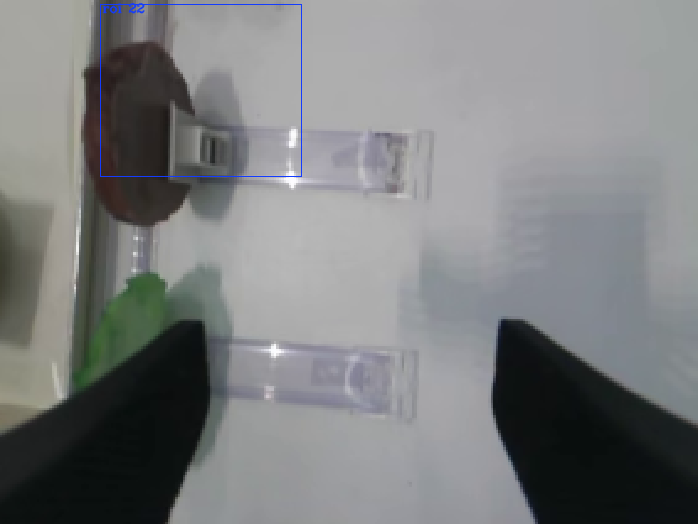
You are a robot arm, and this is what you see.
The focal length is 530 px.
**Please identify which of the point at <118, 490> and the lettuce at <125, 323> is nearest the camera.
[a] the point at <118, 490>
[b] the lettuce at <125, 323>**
[a]

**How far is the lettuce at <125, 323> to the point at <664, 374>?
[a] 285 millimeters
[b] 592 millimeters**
[a]

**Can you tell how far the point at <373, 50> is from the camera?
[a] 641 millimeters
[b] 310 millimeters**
[b]

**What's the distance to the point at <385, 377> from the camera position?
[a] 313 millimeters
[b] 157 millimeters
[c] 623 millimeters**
[a]

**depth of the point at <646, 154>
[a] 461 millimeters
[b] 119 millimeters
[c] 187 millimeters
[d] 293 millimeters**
[d]

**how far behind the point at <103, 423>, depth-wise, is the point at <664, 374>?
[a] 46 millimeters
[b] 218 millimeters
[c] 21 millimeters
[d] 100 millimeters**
[b]

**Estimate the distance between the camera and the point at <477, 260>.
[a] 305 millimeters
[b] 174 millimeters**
[a]

